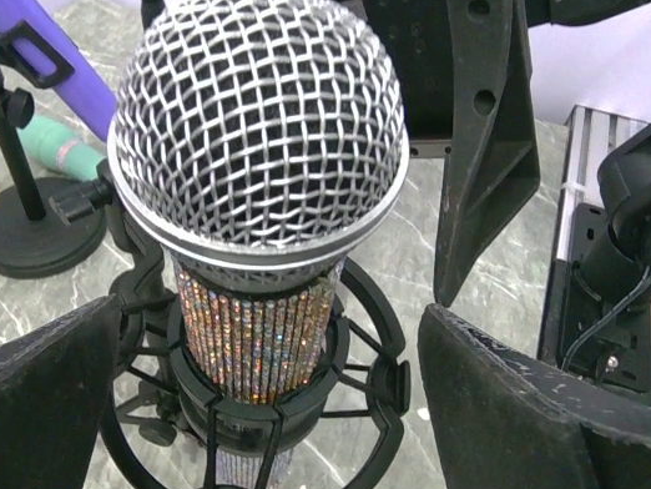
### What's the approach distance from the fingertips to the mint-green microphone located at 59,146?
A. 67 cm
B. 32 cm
B.

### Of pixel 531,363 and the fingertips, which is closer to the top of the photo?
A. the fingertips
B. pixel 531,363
A.

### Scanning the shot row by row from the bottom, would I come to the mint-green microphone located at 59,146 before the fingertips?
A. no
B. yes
A.

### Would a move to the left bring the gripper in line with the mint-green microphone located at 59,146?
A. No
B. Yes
B.

